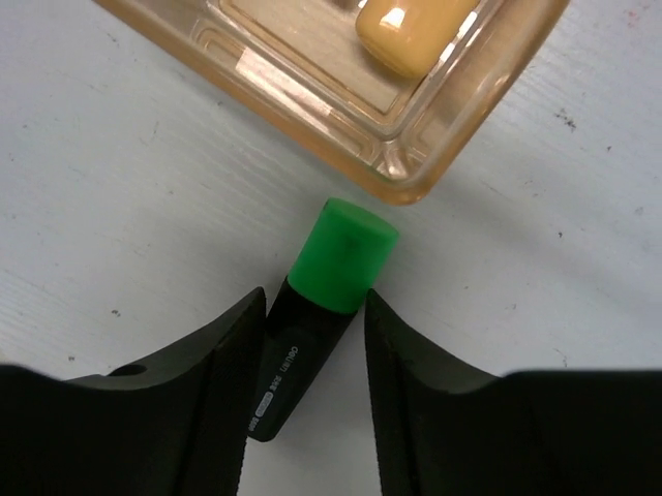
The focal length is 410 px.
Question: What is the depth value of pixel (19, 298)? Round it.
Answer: 0.17 m

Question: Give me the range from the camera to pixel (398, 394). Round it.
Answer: 0.06 m

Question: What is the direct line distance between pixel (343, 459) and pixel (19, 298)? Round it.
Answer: 0.15 m

